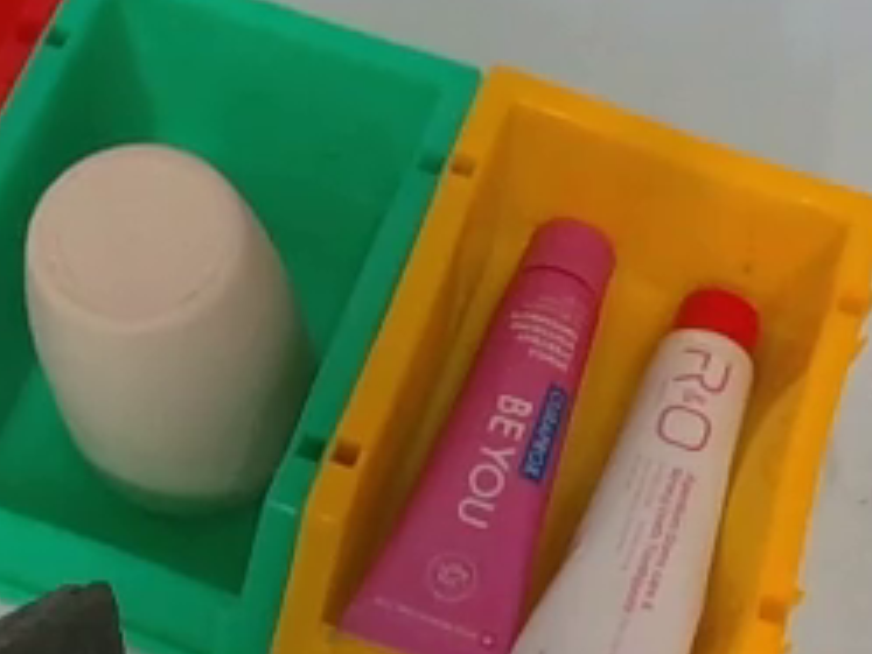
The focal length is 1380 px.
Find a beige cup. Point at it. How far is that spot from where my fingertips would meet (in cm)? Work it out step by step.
Where the fingertips would meet: pixel (509, 615), depth: about 14.9 cm
Beige cup: pixel (173, 347), depth: about 33.1 cm
Ahead = object depth - fingertip depth = 33.1 - 14.9 = 18.2 cm
Right of the fingertips: about -8.3 cm
Down from the fingertips: about -4.4 cm
Distance = sqrt(ahead^2 + right^2 + down^2) = sqrt(18.2^2 + (-8.3)^2 + (-4.4)^2) = 20.5 cm
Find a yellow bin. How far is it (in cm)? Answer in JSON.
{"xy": [695, 215], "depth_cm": 40.0}
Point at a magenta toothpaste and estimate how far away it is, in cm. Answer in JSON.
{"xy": [439, 599], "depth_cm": 36.3}
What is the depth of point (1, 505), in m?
0.411
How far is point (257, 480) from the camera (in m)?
0.405
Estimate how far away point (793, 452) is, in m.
0.352
